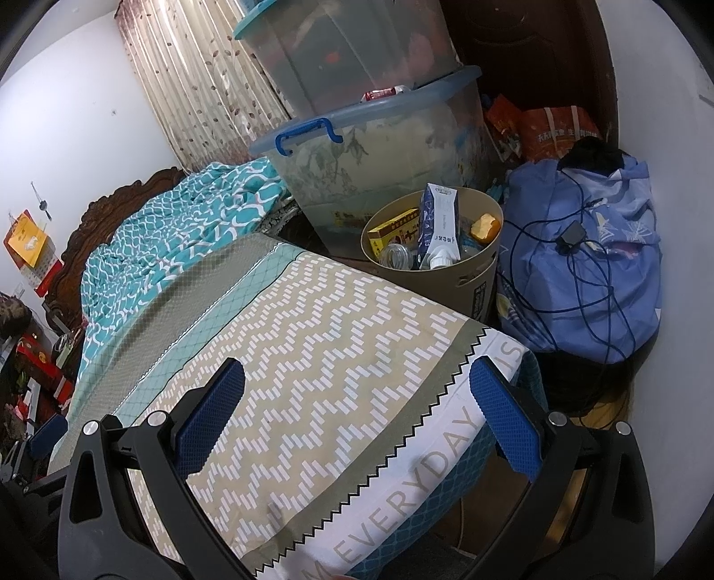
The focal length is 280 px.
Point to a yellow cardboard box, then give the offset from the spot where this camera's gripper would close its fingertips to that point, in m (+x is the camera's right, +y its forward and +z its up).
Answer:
(395,229), offset (0.059, 0.290, 0.125)

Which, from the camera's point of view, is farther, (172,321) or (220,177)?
(220,177)

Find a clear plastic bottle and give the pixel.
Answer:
(395, 256)

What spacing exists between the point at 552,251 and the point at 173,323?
31.00 inches

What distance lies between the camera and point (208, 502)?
0.169 meters

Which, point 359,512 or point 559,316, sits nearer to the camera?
point 359,512

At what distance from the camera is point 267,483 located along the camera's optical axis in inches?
6.97

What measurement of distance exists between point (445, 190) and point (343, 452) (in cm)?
34.2

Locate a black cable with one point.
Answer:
[571,238]

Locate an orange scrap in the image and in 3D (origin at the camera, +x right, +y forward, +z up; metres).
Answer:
(484, 226), at (0.180, 0.353, 0.085)

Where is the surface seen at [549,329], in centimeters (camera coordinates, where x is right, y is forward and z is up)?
(34.9, 40.6, -7.8)

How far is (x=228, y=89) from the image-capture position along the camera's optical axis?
1.189 m

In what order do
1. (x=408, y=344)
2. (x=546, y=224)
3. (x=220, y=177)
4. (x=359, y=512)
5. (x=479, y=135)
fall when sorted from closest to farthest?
(x=359, y=512) → (x=408, y=344) → (x=546, y=224) → (x=479, y=135) → (x=220, y=177)

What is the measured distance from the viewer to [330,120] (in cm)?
39.6

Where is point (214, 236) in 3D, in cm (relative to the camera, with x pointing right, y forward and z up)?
(-42.1, 73.2, 15.0)

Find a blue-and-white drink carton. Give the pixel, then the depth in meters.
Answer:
(439,223), 0.333 meters

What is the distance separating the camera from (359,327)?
27.0cm

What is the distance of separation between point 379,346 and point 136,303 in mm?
722

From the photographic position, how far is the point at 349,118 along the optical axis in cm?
38.5

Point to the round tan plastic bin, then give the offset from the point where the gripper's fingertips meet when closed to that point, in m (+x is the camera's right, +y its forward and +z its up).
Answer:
[477,285], offset (0.165, 0.223, 0.038)

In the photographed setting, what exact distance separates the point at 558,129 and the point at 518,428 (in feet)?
3.583

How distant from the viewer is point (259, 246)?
0.521 m

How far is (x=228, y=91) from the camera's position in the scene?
3.942ft
